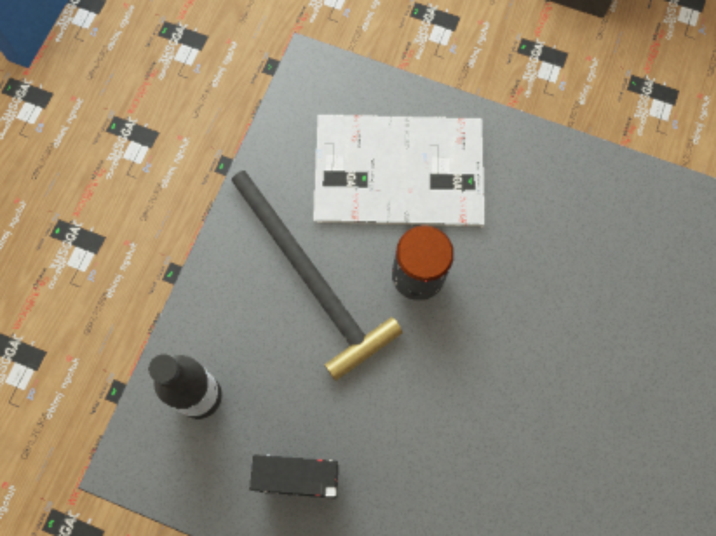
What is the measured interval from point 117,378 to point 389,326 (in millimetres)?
1109

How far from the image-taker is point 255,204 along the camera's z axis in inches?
45.21

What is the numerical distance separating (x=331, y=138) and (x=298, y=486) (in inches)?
20.25

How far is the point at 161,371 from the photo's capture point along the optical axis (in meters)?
0.88

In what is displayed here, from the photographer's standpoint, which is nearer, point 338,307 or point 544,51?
point 338,307

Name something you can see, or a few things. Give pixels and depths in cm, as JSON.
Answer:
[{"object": "box", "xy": [295, 475], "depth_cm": 90.4}, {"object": "book", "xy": [399, 171], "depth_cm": 117.9}, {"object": "bottle", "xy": [185, 385], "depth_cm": 93.0}, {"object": "can", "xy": [422, 261], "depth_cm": 103.9}]

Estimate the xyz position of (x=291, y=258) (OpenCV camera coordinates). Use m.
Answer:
(-0.091, -0.013, 1.129)

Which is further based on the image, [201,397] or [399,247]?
[399,247]

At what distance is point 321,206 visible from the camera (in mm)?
1163

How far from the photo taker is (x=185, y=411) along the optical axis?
1.00 meters

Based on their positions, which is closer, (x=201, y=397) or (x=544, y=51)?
(x=201, y=397)

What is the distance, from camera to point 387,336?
109.9cm

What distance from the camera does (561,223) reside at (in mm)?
1172

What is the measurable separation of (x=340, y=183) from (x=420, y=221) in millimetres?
127

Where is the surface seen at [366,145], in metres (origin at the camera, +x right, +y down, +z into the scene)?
(0.013, -0.178, 1.189)

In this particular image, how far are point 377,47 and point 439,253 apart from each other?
1.35 m

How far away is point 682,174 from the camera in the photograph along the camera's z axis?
1195 mm

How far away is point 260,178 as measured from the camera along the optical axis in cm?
118.5
